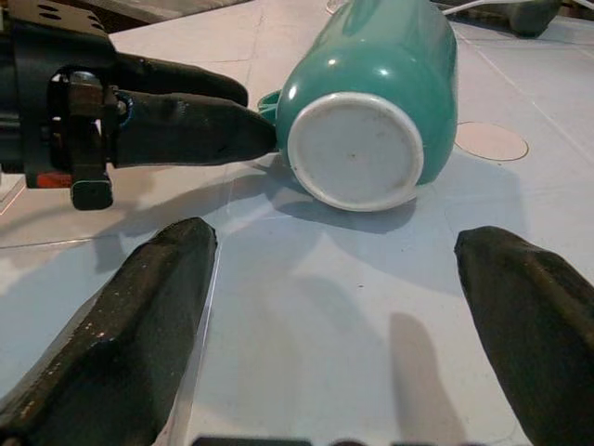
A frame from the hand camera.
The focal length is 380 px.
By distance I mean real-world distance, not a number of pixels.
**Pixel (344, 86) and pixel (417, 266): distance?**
8.1cm

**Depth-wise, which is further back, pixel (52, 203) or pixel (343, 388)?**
pixel (52, 203)

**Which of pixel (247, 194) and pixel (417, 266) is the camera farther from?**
pixel (247, 194)

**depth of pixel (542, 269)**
7.1cm

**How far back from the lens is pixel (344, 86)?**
13.6cm

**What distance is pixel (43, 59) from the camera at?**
10.8cm

